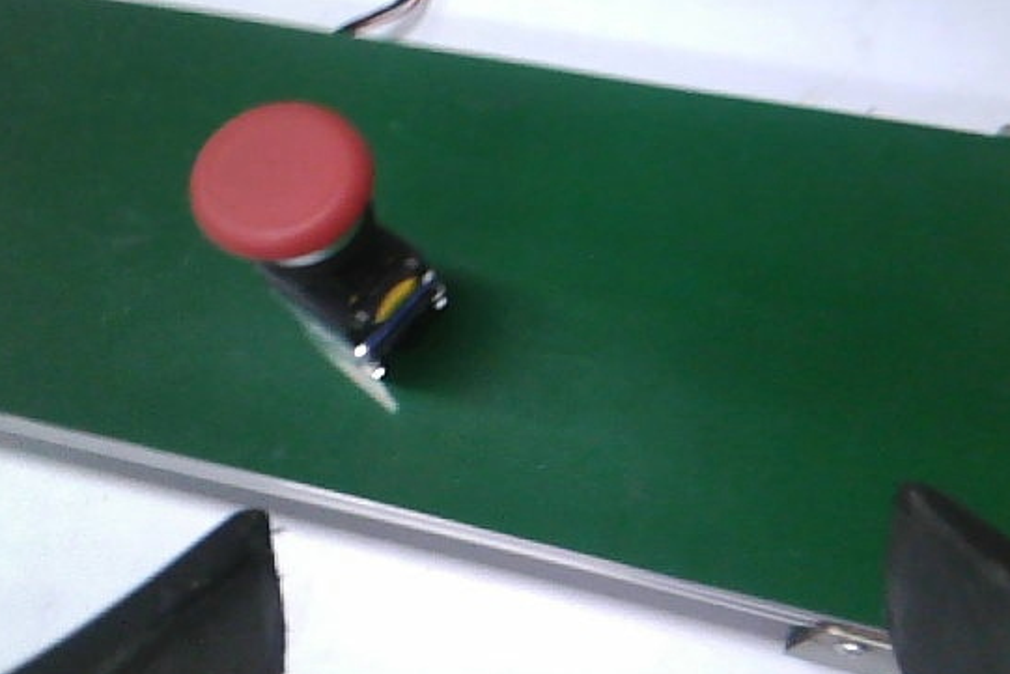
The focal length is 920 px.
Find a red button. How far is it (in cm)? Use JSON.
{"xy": [282, 176], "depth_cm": 18.2}
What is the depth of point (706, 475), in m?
0.234
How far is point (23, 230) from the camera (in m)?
0.274
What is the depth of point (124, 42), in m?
0.302
